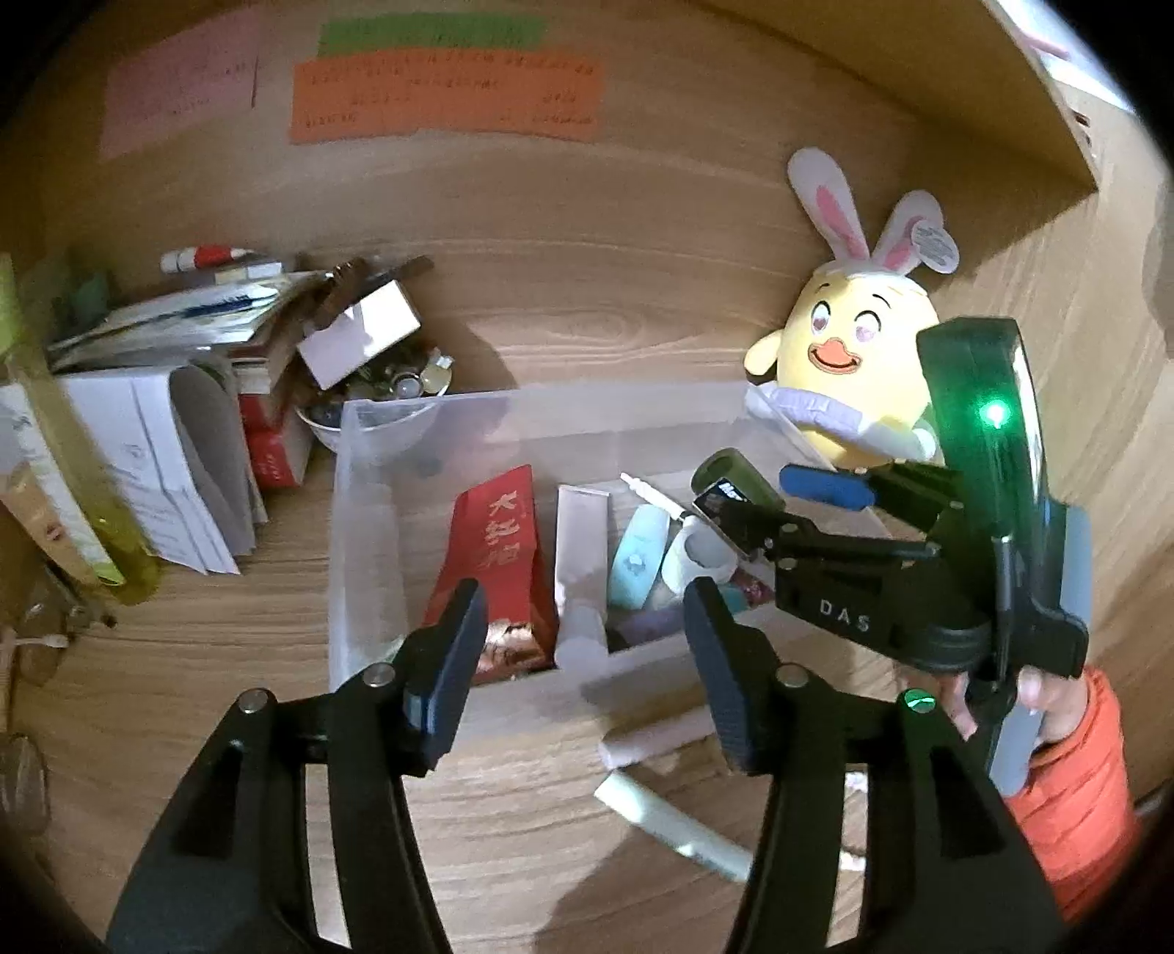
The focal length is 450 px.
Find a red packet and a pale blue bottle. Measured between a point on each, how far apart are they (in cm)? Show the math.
Red packet: at (499, 543), depth ≈ 22.3 cm
Pale blue bottle: at (634, 557), depth ≈ 24.0 cm
Difference across the image ≈ 7.0 cm
Depth difference = 24.0 − 22.3 = 1.7 cm
Straight-line distance = √(difference across the image² + depth difference²) = √(7.0² + 1.7²) = 7.2 cm
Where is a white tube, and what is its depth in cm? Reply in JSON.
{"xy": [580, 543], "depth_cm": 23.4}
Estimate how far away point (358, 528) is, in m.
0.180
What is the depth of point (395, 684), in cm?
7.3
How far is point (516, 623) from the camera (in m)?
0.166
